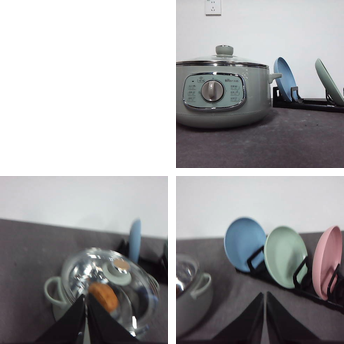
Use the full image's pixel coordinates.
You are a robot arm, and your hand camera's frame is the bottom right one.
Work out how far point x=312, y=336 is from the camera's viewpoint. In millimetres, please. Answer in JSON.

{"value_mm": 70}

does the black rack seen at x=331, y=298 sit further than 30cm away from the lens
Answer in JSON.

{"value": true}

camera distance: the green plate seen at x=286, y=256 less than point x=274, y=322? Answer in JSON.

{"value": false}

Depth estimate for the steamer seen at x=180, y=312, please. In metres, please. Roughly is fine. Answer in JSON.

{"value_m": 0.39}

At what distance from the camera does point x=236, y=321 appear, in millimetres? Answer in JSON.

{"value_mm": 82}

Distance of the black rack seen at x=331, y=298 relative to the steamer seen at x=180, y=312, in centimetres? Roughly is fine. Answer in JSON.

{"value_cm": 39}

